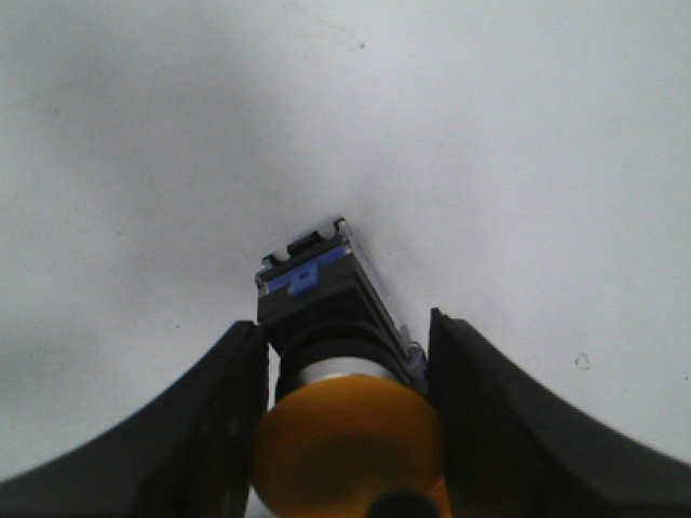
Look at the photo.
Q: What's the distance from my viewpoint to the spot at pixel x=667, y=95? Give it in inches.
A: 7.3 inches.
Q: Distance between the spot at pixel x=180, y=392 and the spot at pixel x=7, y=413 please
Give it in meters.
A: 0.106 meters.
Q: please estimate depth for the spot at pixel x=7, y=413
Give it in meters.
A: 0.159 meters.
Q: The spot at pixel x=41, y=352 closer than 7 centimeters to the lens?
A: No.
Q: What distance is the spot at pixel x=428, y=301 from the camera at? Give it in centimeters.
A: 18.6 centimeters.
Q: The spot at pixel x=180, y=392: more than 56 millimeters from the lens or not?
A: Yes.
